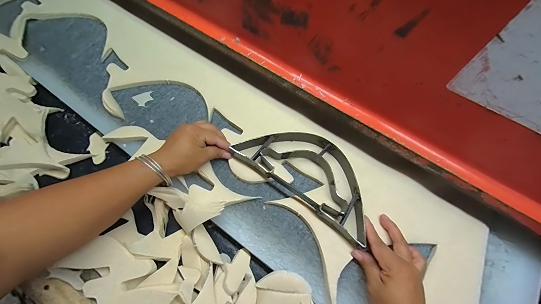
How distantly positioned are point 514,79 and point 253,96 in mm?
385

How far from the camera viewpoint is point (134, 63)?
535 mm

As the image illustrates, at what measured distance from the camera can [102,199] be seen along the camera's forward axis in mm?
319

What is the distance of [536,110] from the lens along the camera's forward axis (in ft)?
0.838

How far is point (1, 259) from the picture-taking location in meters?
0.254

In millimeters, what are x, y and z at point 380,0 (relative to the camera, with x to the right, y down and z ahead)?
(120, -165, 266)

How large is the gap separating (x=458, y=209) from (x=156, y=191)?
1.634 ft

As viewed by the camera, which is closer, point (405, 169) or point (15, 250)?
point (15, 250)

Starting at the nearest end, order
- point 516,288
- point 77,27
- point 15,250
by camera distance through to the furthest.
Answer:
point 15,250 < point 516,288 < point 77,27

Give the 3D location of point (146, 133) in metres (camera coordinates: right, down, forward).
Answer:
(-0.224, -0.034, 0.441)

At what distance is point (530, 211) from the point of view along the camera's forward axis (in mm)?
332

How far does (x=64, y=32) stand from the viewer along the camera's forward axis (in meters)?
0.551

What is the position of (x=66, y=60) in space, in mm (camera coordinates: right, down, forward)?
(-434, -196, 520)

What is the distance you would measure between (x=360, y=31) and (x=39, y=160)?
1.785 feet

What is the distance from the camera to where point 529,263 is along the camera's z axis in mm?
391

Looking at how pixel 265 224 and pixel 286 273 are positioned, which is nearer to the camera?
pixel 286 273

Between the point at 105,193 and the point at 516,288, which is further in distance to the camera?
the point at 516,288

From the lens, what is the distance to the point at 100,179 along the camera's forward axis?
32.3 cm

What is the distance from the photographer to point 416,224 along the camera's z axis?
0.399m

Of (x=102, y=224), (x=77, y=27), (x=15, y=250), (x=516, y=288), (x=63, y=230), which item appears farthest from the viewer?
(x=77, y=27)

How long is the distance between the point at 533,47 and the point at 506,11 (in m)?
0.043

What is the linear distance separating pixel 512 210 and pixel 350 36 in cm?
33.0

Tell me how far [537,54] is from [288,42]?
283 millimetres
